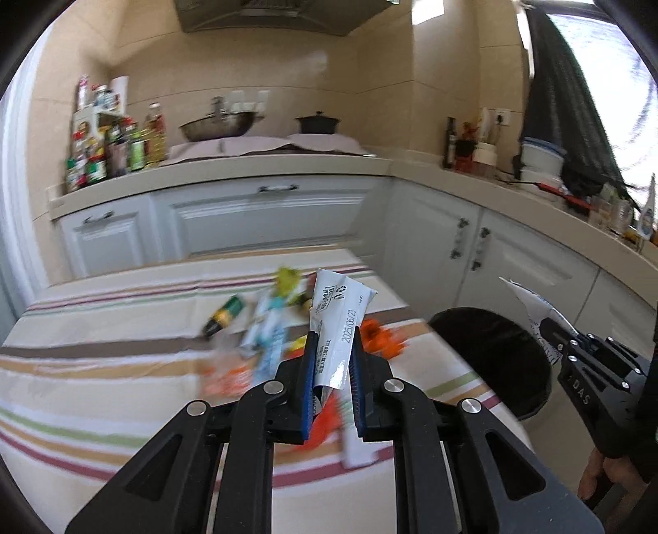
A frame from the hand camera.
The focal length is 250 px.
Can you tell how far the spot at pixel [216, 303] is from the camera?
Looks like 329 millimeters.
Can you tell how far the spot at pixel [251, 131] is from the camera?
Looks like 1040 millimeters.
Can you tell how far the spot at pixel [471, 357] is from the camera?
Looks like 475 millimeters.
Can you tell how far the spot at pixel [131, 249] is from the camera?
Looks like 589 millimeters.
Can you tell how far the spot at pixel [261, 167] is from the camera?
Looks like 652 millimeters.
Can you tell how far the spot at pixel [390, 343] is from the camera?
Looks like 245 millimeters.
